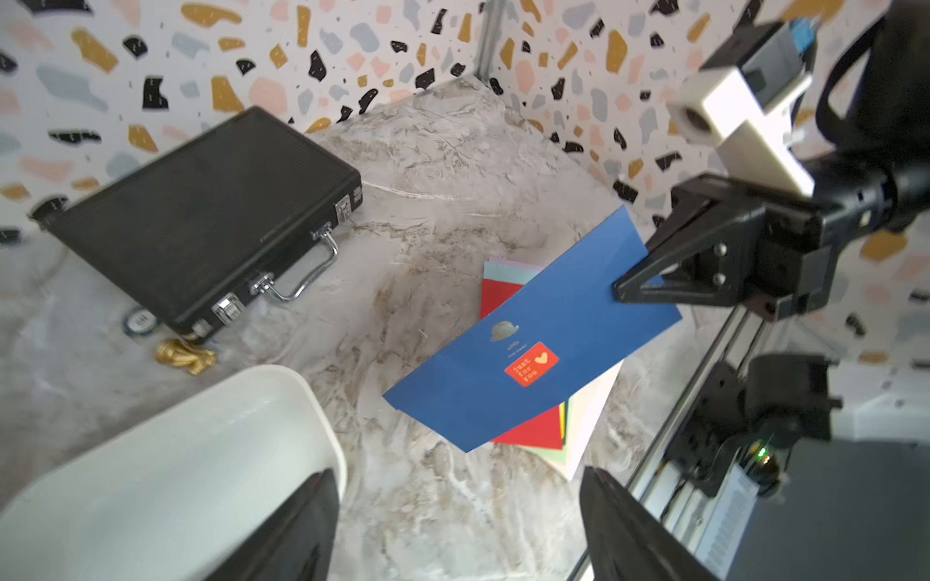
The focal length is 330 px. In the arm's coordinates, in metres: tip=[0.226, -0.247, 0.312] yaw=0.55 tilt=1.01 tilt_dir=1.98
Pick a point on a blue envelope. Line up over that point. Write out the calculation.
Blue envelope: at (529, 343)
Spot straight below the gripper: (399, 498)
Error right in the picture ~ 0.075 m
Error up in the picture ~ 0.090 m
Picture right, in the arm's axes = (cos(yaw), sin(yaw)) = (cos(0.55), sin(0.55)) = (0.853, 0.523)
Picture up, in the arm's axes = (-sin(yaw), cos(yaw)) = (-0.523, 0.853)
Move = error right * picture right + error up * picture up = 0.075 * (0.853, 0.523) + 0.090 * (-0.523, 0.853) = (0.017, 0.116) m
Target = tip + move = (0.226, -0.247) + (0.017, 0.116) = (0.243, -0.131) m
Length of the move = sqrt(0.017**2 + 0.116**2) = 0.117 m
Lined up to begin with (within 0.02 m)? 0.117 >= 0.02, so no
